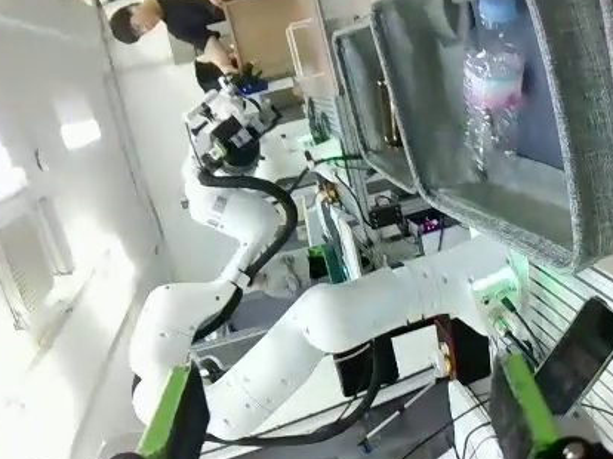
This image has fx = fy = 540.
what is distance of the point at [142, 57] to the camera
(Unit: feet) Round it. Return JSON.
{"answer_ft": 17}
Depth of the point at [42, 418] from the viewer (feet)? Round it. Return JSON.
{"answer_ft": 8}
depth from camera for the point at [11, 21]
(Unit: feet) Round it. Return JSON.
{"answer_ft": 11}
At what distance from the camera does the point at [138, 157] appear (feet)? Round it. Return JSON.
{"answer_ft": 18}
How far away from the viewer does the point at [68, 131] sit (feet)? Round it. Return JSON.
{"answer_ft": 13}
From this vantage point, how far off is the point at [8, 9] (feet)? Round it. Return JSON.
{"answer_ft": 10}
